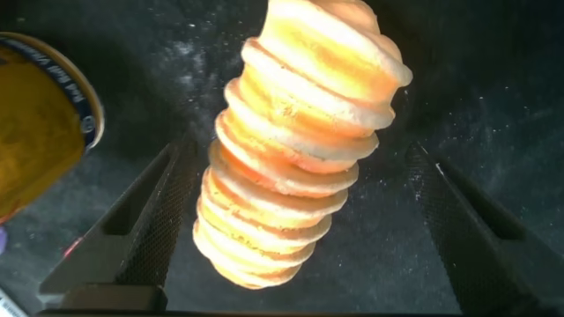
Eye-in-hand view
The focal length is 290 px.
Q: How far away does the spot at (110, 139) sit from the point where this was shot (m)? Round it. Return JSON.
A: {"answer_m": 0.15}
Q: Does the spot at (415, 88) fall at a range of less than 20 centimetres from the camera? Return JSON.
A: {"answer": true}
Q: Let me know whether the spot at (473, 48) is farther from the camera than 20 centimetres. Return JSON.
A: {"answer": false}
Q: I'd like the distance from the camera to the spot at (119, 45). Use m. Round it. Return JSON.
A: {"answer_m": 0.12}
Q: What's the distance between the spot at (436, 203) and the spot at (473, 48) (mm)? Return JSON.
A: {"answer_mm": 61}
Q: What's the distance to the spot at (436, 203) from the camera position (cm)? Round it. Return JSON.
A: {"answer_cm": 10}
